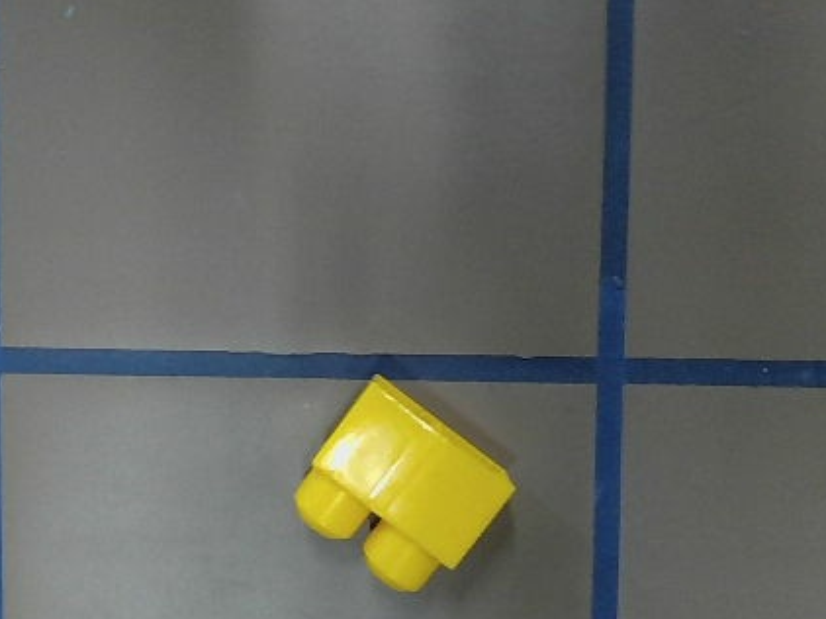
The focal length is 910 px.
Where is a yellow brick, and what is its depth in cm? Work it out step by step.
Pixel: (406, 488)
Edges: (328, 437), (472, 546)
Apparent size = sqrt((472 - 328)^2 + (546 - 437)^2) = 181 px
Actual size ≈ 6.3 cm
Depth = focal length * actual size / apparent size = 910 * 6.3 / 181 = 31.7 cm
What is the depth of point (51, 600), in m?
0.358
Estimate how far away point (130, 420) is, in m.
0.353
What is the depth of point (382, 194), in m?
0.346
